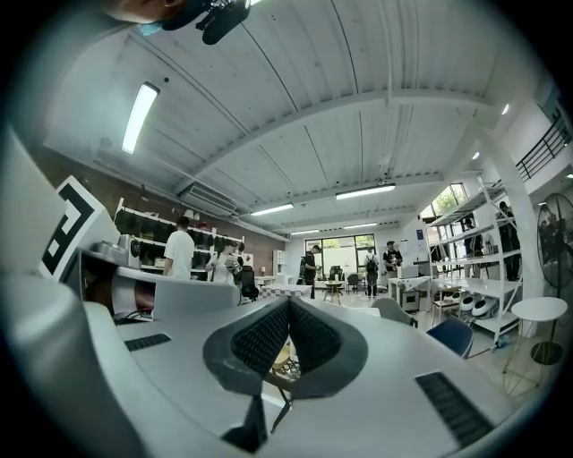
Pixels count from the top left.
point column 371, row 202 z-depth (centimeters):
362.3
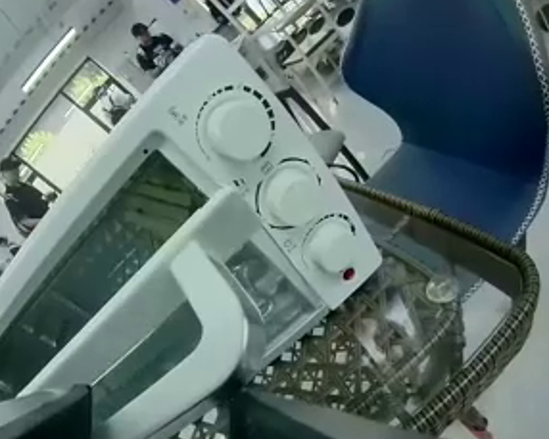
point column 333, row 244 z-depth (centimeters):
24.5
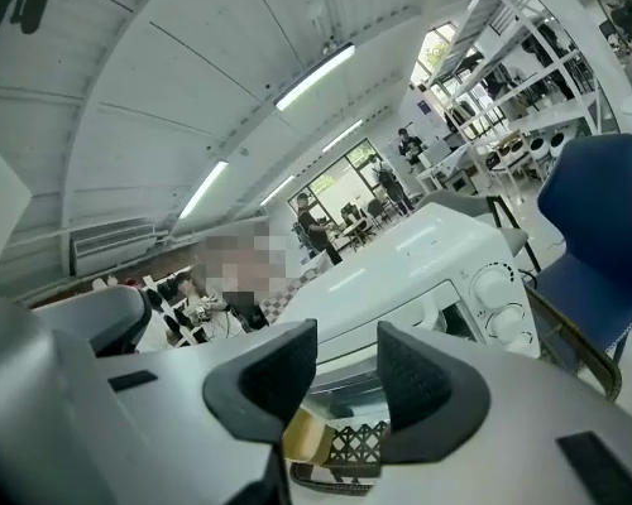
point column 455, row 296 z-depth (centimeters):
17.2
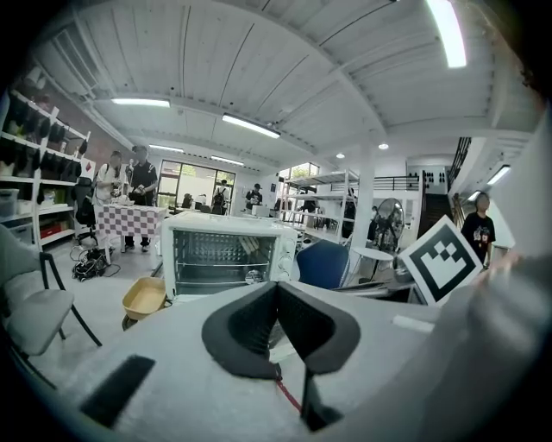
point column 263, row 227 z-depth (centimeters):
42.6
